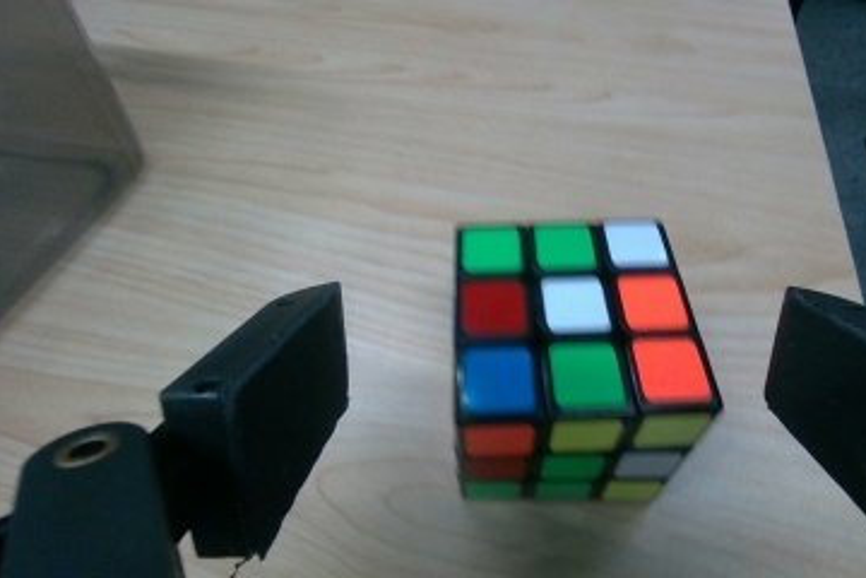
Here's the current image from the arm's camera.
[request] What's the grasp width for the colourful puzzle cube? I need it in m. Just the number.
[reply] 0.054
